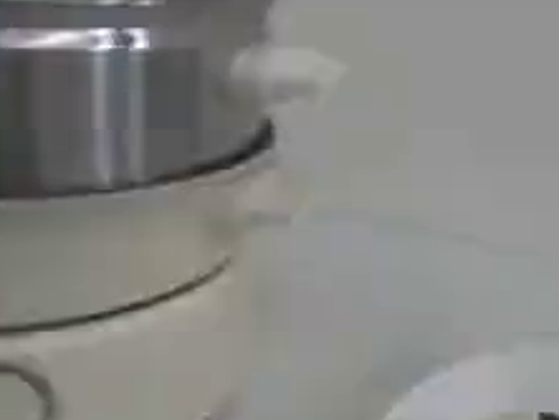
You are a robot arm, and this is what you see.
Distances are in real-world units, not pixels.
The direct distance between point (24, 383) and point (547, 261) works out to 48.9 cm.
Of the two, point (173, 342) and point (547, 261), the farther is point (547, 261).
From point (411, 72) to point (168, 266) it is 40.8 cm.
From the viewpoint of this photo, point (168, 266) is 35.9 cm away.
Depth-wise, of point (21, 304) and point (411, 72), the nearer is point (21, 304).
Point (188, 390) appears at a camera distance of 38.7 cm.
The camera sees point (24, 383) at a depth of 33.9 cm.
